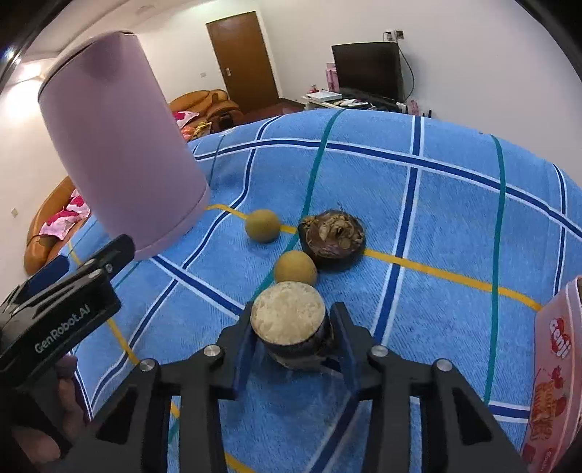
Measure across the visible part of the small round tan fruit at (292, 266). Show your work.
Actual span ~ 2.6 cm
Opposite edges: (274, 265), (316, 269)
Span in pixels = sqrt((316 - 274)**2 + (269 - 265)**2) = 42 px
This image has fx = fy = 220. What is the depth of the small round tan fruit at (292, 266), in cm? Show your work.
Depth = focal length * actual span / span in pixels = 220 * 2.6 / 42 = 13.6 cm
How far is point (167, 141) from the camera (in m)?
0.167
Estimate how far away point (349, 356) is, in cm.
7.3
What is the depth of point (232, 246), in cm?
17.7
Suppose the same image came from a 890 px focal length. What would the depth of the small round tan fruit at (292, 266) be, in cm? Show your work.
Depth = focal length * actual span / span in pixels = 890 * 2.6 / 42 = 55.1 cm
